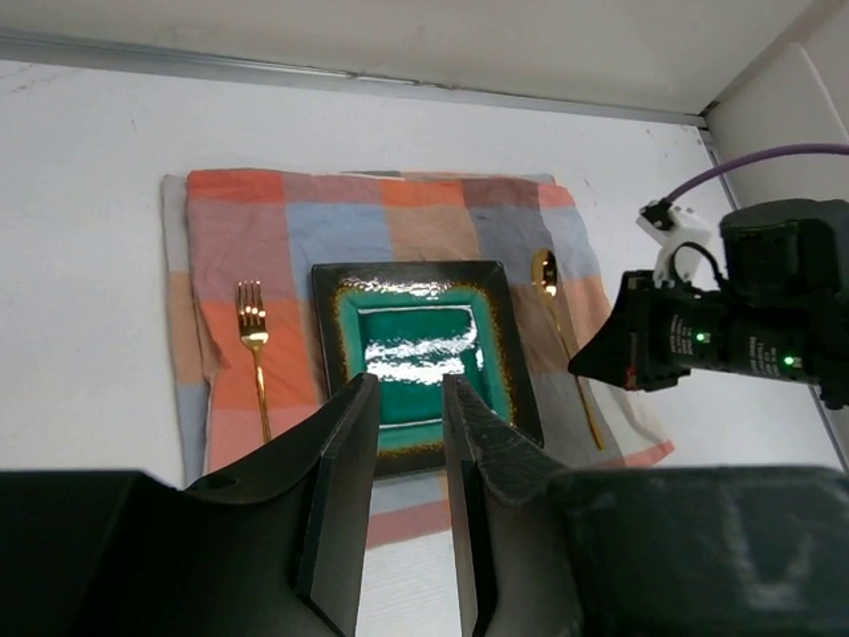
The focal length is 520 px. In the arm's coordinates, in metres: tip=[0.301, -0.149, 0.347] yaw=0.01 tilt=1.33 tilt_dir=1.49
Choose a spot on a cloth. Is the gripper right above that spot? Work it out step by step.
Cloth: pixel (236, 224)
Where the gripper would land: (292, 498)
Error right in the image ~ -0.077 m
Error up in the image ~ 0.244 m
Image right, in the arm's axes = (cos(yaw), sin(yaw)) = (cos(0.01), sin(0.01)) = (1.000, 0.010)
Image up, in the arm's axes = (-sin(yaw), cos(yaw)) = (-0.010, 1.000)
Move = error right * image right + error up * image up = -0.077 * (1.000, 0.010) + 0.244 * (-0.010, 1.000) = (-0.079, 0.243) m
Goal = tip + move = (0.301, -0.149) + (-0.079, 0.243) = (0.222, 0.094) m
Length of the move = sqrt((-0.079)**2 + 0.243**2) = 0.256 m
Lined up (within 0.02 m)? 0.256 >= 0.02, so no
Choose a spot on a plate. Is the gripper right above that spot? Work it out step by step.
Plate: pixel (407, 324)
Where the gripper would land: (292, 498)
Error right in the image ~ 0.097 m
Error up in the image ~ 0.168 m
Image right, in the arm's axes = (cos(yaw), sin(yaw)) = (cos(0.01), sin(0.01)) = (1.000, 0.010)
Image up, in the arm's axes = (-sin(yaw), cos(yaw)) = (-0.010, 1.000)
Move = error right * image right + error up * image up = 0.097 * (1.000, 0.010) + 0.168 * (-0.010, 1.000) = (0.095, 0.169) m
Goal = tip + move = (0.301, -0.149) + (0.095, 0.169) = (0.396, 0.020) m
Length of the move = sqrt(0.095**2 + 0.169**2) = 0.194 m
Lined up (within 0.02 m)? 0.194 >= 0.02, so no
